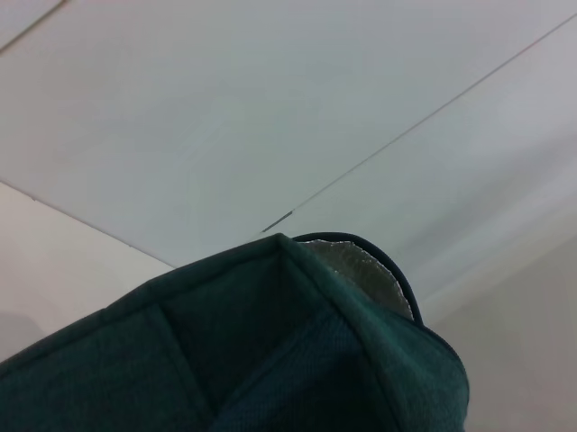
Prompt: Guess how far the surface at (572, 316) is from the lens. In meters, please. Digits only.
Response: 1.494

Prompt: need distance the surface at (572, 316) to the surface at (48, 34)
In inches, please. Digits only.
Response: 60.3

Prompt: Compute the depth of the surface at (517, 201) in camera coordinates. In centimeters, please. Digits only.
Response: 99.6

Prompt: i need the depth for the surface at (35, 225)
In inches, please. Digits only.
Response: 16.0

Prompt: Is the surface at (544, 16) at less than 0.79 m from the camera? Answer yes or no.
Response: yes

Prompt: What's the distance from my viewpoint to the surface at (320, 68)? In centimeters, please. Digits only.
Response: 46.3

